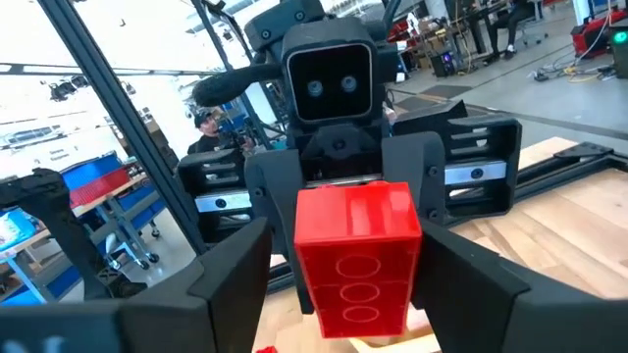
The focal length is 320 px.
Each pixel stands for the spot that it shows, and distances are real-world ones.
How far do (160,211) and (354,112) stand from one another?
4.405 meters

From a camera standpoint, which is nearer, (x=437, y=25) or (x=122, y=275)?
(x=122, y=275)

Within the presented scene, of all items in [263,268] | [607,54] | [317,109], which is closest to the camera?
[263,268]

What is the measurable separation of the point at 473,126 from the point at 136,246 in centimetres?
423.3

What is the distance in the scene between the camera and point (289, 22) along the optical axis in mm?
214

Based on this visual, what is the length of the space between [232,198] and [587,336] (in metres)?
0.166

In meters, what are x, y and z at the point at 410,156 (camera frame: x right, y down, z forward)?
(0.046, -0.008, 0.149)

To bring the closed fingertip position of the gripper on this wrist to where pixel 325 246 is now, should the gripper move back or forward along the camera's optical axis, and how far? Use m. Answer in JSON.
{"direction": "back", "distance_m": 0.025}

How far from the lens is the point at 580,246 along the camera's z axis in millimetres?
414

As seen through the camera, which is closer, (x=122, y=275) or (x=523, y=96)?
(x=122, y=275)

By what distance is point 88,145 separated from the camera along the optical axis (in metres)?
4.156

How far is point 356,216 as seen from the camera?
0.289ft

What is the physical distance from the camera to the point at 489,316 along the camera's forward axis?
64 millimetres

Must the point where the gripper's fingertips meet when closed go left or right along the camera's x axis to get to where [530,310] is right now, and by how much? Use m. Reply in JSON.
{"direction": "right", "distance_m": 0.027}

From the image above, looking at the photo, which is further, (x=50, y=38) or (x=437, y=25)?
(x=437, y=25)

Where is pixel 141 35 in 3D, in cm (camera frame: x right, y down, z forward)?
(-239.0, -194.4, 440.9)

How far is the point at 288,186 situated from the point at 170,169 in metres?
0.487

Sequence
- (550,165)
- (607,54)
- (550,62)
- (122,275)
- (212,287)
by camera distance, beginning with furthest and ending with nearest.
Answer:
(550,62)
(607,54)
(122,275)
(550,165)
(212,287)

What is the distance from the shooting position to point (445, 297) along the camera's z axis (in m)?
0.080

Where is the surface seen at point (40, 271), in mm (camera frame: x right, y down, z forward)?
(-2261, 807, 2615)

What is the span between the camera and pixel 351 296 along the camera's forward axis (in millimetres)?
100

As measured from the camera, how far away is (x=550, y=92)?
130.85 inches

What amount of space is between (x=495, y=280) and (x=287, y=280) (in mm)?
604

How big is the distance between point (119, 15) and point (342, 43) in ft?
17.303

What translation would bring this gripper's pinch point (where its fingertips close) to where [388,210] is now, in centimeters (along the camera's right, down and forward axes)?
(1.1, -0.9, -2.1)

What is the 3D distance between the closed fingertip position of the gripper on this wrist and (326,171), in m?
0.070

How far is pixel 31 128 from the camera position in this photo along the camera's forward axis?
3.730m
